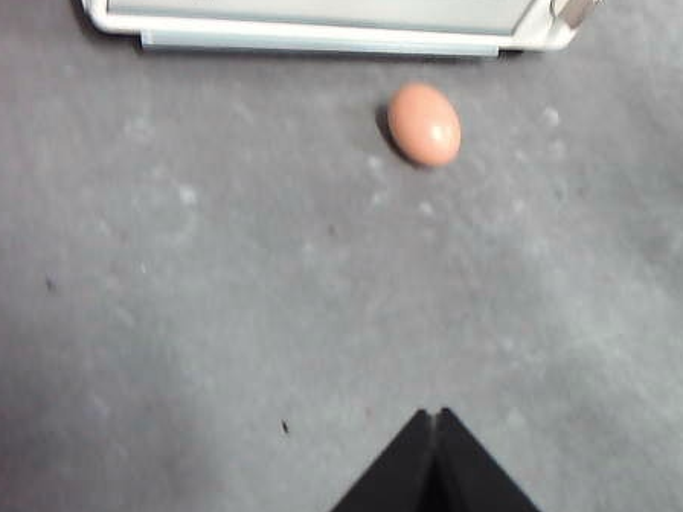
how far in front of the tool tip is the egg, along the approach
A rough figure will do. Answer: approximately 0.34 m
